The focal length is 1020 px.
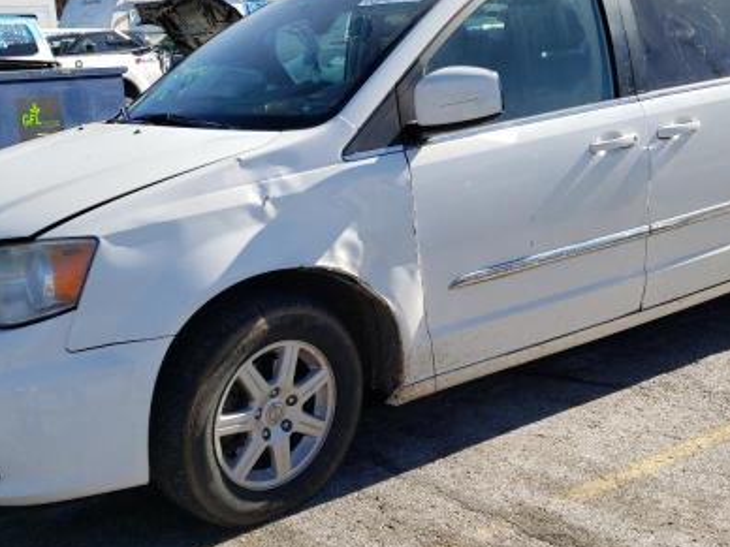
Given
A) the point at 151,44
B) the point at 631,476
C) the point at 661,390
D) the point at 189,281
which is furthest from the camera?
the point at 151,44

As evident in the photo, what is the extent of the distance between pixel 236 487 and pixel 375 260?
841mm

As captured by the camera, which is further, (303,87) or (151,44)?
(151,44)

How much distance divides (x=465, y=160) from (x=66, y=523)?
1814 millimetres

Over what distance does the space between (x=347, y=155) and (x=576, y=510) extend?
138 centimetres

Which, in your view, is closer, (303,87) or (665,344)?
(303,87)

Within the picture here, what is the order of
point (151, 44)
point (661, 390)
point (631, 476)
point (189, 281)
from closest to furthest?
point (189, 281) → point (631, 476) → point (661, 390) → point (151, 44)

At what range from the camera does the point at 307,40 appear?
12.8 ft

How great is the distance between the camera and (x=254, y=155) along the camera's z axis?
10.5 ft

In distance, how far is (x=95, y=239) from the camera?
2900 millimetres

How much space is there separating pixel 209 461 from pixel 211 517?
0.21 m

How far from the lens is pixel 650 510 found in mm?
3258

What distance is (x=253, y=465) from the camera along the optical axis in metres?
3.22

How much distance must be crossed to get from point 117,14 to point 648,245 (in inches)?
700

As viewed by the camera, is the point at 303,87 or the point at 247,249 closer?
the point at 247,249

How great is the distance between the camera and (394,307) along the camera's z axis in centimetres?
338

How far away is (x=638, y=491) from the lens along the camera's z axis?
11.1ft

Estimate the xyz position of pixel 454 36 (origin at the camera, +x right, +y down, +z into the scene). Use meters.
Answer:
(0.32, -0.84, 3.57)

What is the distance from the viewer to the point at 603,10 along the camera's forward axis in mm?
3989

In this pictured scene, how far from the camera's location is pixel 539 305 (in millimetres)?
3761

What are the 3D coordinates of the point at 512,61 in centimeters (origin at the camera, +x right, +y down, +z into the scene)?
(55, -79, 373)

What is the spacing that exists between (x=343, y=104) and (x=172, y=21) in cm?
1038

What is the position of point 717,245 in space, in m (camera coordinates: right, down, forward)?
(1.53, -0.12, 4.35)
